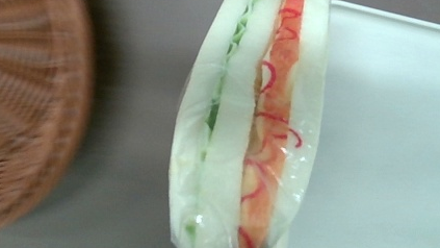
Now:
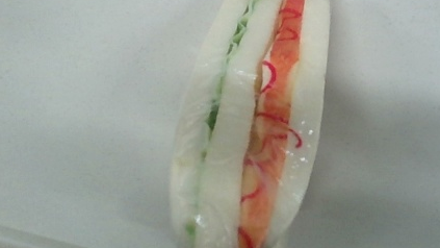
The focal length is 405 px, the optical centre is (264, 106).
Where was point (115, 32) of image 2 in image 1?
[367, 153]
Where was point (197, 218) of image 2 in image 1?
moved
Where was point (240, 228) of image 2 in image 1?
moved
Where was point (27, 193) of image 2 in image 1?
out of view
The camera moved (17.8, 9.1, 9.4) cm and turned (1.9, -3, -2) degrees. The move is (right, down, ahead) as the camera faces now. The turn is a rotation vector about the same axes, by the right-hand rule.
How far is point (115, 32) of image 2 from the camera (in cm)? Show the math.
Match in image 1: (367, 153)
Lens distortion: small
With the camera's turn undone = (367, 153) rotated by (-1.9, 3, 2) degrees = (388, 171)
Disparity in x = 388 - 115 = 273 px
Pixels from centre = 388 - 264 = 124 px
Depth = (focal length * move right - pixels from centre * move ahead) / disparity = (405 * 17.8 - 124 * 9.4) / 273 = (7209 - 1165.6) / 273 = 6043.4 / 273 = 22.1 cm
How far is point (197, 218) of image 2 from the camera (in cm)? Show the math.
Match in image 1: it moved, so can't triangulate
Depth by eye ~ 12.1 cm
